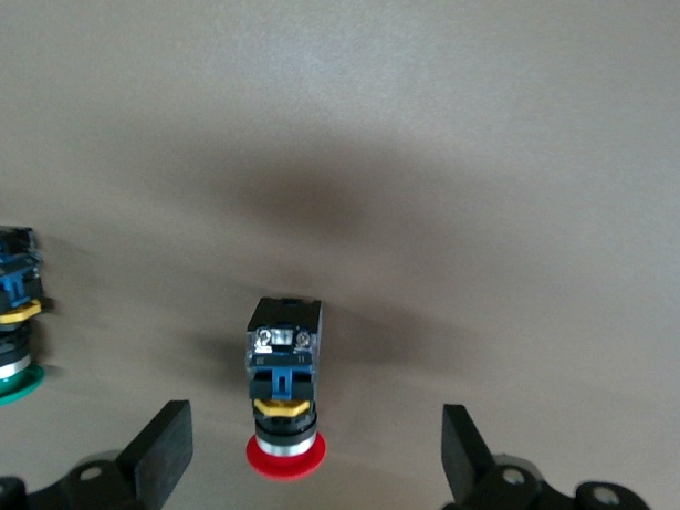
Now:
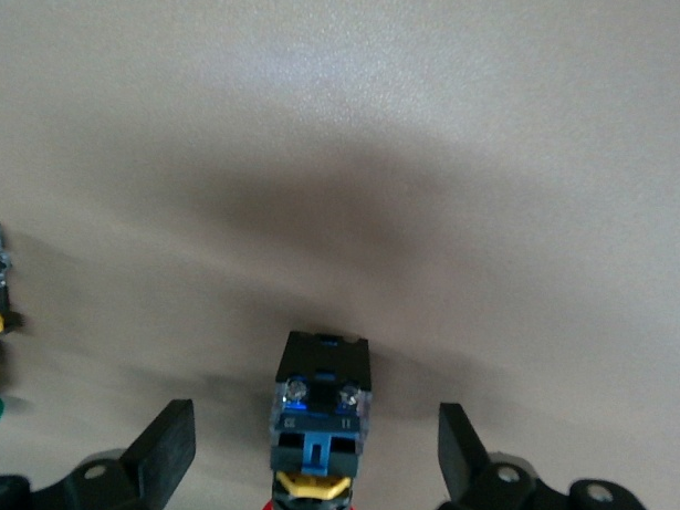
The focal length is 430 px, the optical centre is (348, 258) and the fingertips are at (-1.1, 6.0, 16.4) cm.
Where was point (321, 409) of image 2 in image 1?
[283, 350]
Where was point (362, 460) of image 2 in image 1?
[317, 388]
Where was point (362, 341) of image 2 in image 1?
[316, 302]
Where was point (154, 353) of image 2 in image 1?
[158, 322]
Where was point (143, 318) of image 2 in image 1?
[148, 295]
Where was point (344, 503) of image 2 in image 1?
[308, 423]
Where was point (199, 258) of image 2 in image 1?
[191, 244]
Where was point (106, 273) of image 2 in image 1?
[117, 262]
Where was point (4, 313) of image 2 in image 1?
[40, 298]
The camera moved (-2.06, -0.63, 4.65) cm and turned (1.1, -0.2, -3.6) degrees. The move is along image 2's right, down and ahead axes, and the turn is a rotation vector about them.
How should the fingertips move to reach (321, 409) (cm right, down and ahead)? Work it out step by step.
In image 1: (283, 350)
Lens distortion: small
Without the rotation = (283, 350) rotated by (-1.1, 0.2, 3.6) degrees = (278, 354)
Disparity in y = 354 - 409 = -55 px
Pixels from centre = 354 - 258 = 96 px
Depth = (focal length * move down - pixels from centre * move ahead) / disparity = (430 * (-0.63) - 96 * 4.65) / (-55) = (-270.9 - 446.4) / (-55) = -717.3 / (-55) = 13.0 cm
Right of the camera = (x - centre x) * depth / focal length = (321 - 348) * 13.0 / 430 = -0.8 cm
Down from the camera = (y - centre y) * depth / focal length = (409 - 258) * 13.0 / 430 = 4.6 cm
From the fingertips = (right, down, depth) - fingertips = (-0.8, 4.6, 13.0) - (-1.1, 6.0, 16.4) = (0.3, -1.4, -3.4) cm
If I closed now, would that point be between the fingertips? maybe
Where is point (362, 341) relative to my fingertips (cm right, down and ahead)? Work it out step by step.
In image 1: (316, 302)
Lens distortion: small
Without the rotation = (316, 302) rotated by (-1.1, 0.2, 3.6) degrees = (314, 308)
Disparity in x = 314 - 362 = -48 px
Pixels from centre = 314 - 348 = -34 px
Depth = (focal length * move right - pixels from centre * move ahead) / disparity = (430 * (-2.06) - (-34) * 4.65) / (-48) = (-885.8 - (-158.1)) / (-48) = -727.7 / (-48) = 15.2 cm
Right of the camera = (x - centre x) * depth / focal length = (362 - 348) * 15.2 / 430 = 0.5 cm
Down from the camera = (y - centre y) * depth / focal length = (341 - 258) * 15.2 / 430 = 2.9 cm
From the fingertips = (right, down, depth) - fingertips = (0.5, 2.9, 15.2) - (-1.1, 6.0, 16.4) = (1.6, -3.1, -1.2) cm
If I closed now, would that point be between the fingertips? no
